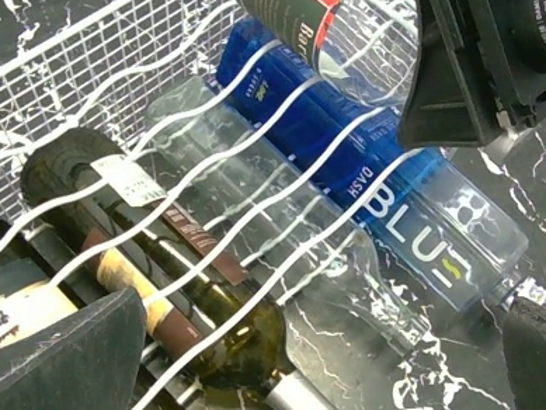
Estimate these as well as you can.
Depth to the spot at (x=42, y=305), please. Approx. 37 centimetres.
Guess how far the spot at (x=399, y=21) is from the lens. Approx. 35 centimetres.
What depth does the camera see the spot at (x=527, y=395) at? Approx. 12 centimetres.
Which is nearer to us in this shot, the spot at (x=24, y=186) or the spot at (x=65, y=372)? The spot at (x=65, y=372).
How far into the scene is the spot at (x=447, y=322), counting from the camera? Approx. 47 centimetres.
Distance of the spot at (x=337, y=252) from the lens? Approx. 46 centimetres.
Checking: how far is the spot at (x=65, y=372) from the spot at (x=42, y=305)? Approx. 28 centimetres.
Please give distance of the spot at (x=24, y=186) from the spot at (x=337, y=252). Approx. 23 centimetres.
